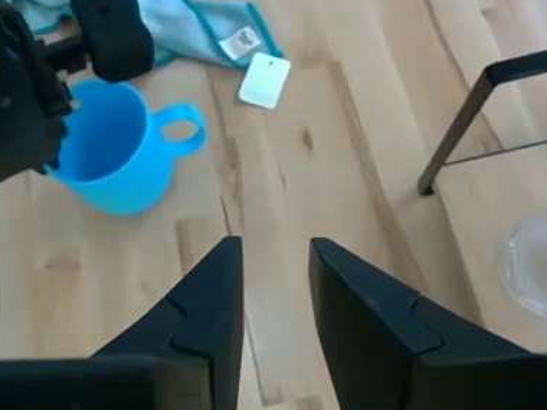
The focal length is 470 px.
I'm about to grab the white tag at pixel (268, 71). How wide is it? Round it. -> Probably around 3 centimeters.
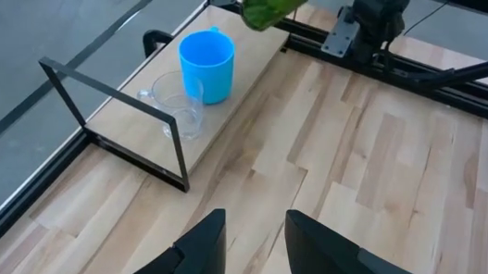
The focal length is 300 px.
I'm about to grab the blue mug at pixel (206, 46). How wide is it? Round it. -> Probably around 9 centimeters.
